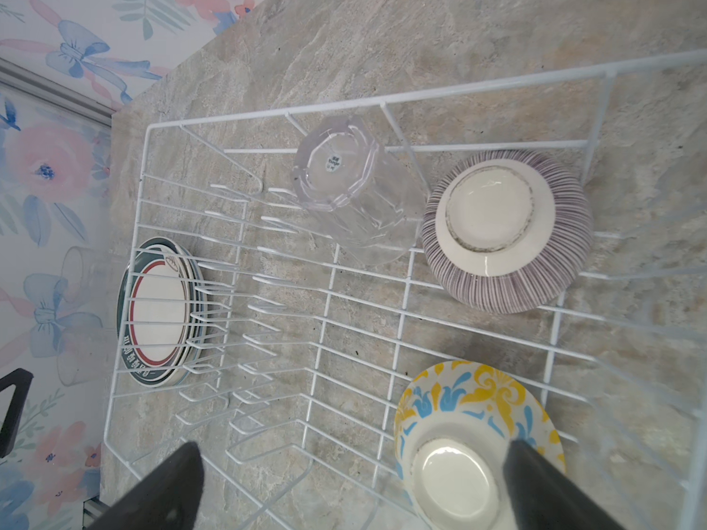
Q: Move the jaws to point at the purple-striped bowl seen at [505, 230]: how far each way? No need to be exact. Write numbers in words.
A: Eighty-eight millimetres right, twenty-nine millimetres up
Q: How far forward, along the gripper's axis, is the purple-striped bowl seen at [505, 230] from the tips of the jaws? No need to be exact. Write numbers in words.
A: One hundred eleven millimetres
